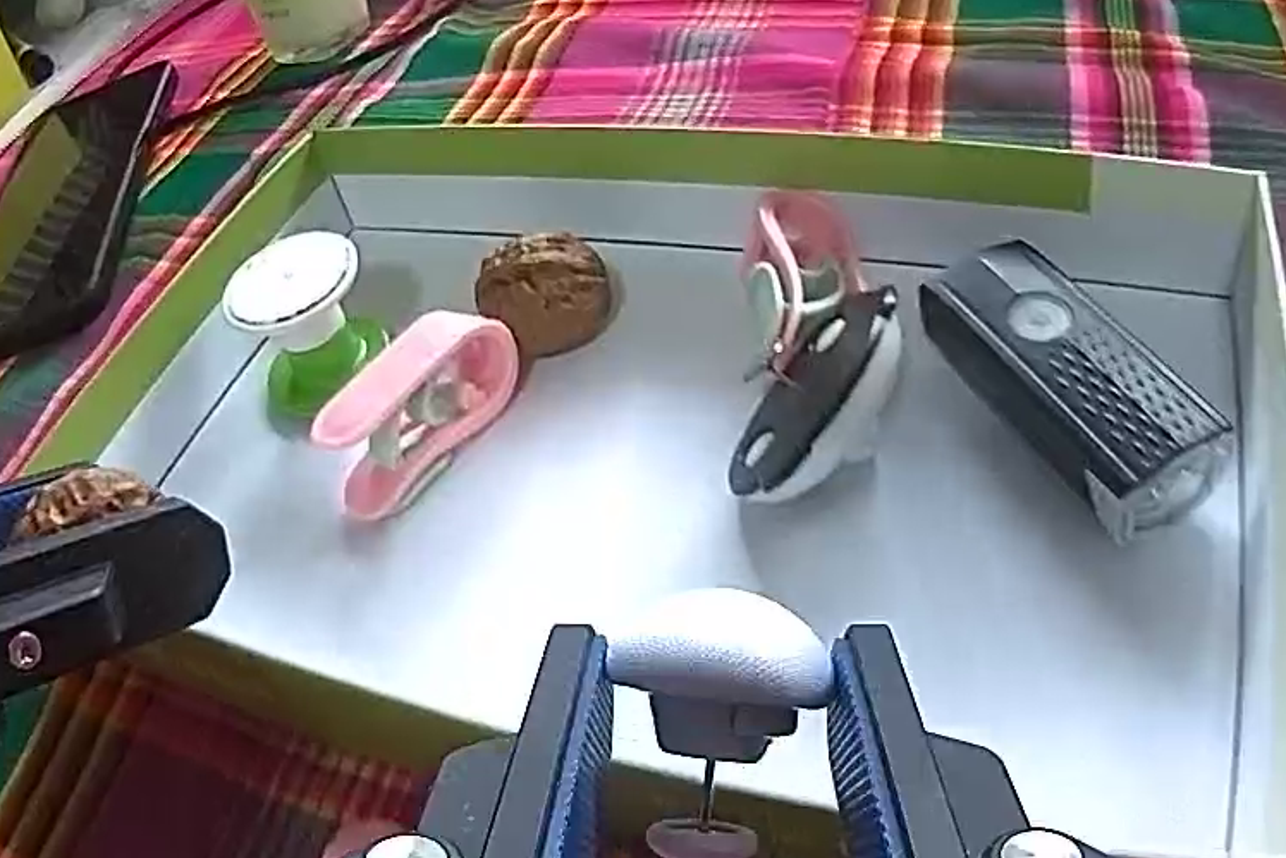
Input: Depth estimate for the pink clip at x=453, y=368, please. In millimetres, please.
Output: 220 mm
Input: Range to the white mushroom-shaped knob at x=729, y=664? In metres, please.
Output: 0.109 m
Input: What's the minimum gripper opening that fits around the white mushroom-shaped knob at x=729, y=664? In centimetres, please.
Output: 2.0 cm
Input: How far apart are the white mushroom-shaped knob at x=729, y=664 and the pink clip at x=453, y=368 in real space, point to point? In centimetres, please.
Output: 12.9 cm
